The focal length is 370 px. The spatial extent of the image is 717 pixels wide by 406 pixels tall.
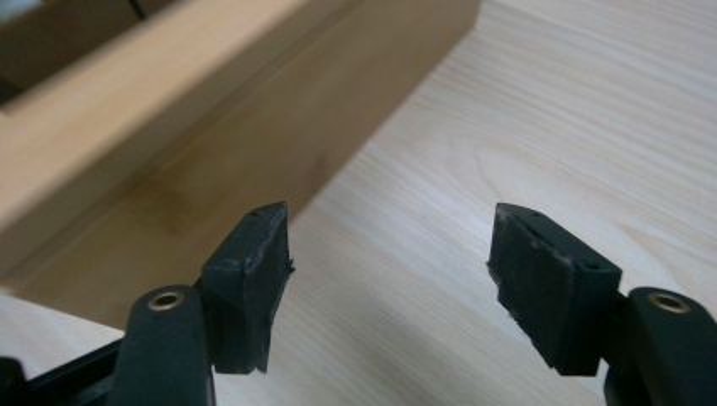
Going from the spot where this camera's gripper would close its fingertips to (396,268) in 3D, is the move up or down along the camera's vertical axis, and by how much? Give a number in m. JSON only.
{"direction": "down", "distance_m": 0.020}

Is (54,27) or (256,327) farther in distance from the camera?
(54,27)

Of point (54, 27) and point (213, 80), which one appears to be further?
point (54, 27)

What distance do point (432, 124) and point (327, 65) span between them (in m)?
0.08

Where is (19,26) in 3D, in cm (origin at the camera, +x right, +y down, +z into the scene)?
(-10.4, -5.4, 11.3)

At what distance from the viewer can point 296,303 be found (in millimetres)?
142

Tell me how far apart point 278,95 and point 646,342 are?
0.10 m

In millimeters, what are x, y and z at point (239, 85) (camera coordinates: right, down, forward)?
(-30, -30, 93)

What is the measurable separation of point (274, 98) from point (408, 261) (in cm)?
8.2

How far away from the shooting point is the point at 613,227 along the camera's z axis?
0.16 m

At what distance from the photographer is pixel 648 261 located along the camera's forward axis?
0.484ft

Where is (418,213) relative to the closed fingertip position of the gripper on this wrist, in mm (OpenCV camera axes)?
(18, -2, 48)

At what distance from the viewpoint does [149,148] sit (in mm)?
81

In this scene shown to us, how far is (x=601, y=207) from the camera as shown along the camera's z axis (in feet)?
0.53

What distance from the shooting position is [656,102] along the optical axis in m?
0.19

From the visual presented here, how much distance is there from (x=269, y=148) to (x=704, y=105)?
221 millimetres

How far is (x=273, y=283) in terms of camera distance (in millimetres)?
84

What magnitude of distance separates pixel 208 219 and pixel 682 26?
0.29m

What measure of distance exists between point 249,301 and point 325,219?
0.09m

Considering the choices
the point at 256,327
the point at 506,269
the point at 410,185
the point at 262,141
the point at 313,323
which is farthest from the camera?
the point at 410,185

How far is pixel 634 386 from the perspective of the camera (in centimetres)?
6.0

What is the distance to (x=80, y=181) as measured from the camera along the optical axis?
0.07 meters

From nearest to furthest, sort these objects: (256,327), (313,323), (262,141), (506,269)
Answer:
1. (256,327)
2. (506,269)
3. (262,141)
4. (313,323)

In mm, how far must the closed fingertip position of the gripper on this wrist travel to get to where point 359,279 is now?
42

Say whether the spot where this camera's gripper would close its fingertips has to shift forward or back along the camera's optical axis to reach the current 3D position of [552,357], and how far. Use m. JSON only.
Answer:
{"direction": "back", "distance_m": 0.039}

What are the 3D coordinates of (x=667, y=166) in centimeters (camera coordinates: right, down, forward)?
(14.5, -1.7, 17.1)
